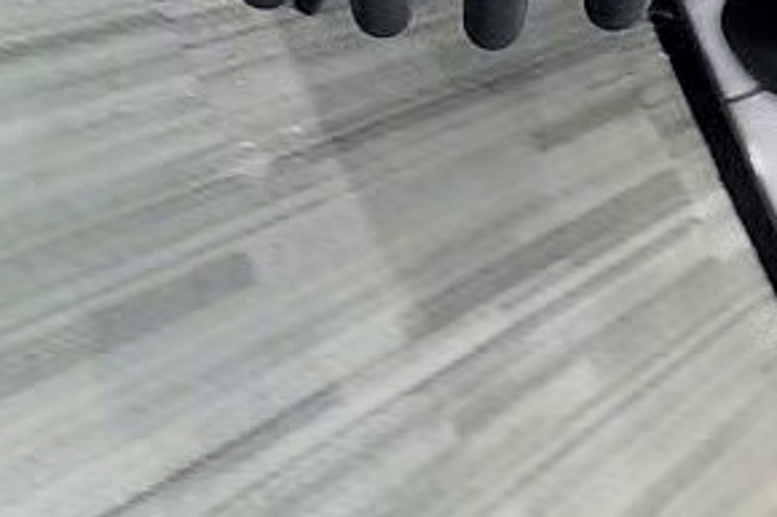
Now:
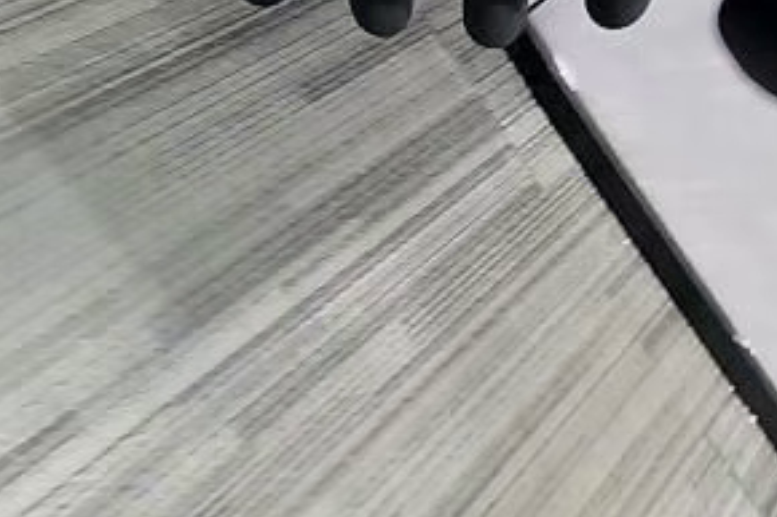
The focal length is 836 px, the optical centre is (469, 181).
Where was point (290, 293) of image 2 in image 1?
[506, 315]
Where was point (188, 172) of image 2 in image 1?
[442, 195]
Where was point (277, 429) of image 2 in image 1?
[486, 433]
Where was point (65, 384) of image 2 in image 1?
[334, 358]
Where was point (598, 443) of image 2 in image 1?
[741, 505]
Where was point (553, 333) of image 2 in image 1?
[713, 395]
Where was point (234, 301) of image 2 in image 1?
[464, 313]
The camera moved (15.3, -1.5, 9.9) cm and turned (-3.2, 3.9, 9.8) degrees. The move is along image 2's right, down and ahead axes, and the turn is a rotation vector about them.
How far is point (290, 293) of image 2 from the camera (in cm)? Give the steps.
In image 1: (506, 315)
Lens distortion: small
With the camera's turn undone = (506, 315) rotated by (3.2, -3.9, -9.8) degrees = (467, 264)
Disparity in x = 467 − 290 = 177 px
Pixels from centre = 467 − 469 = -2 px
Depth = (focal length × move right − pixels from centre × move ahead) ÷ disparity = (836 × 15.3 − (-2) × 9.9) ÷ 177 = (12790.8 − (-19.8)) ÷ 177 = 12810.6 ÷ 177 = 72.4 cm
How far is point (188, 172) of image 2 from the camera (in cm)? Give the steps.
In image 1: (442, 195)
Lens distortion: small
With the camera's turn undone = (442, 195) rotated by (3.2, -3.9, -9.8) degrees = (384, 158)
Disparity in x = 384 − 188 = 196 px
Pixels from centre = 384 − 469 = -85 px
Depth = (focal length × move right − pixels from centre × move ahead) ÷ disparity = (836 × 15.3 − (-85) × 9.9) ÷ 196 = (12790.8 − (-841.5)) ÷ 196 = 13632.3 ÷ 196 = 69.6 cm
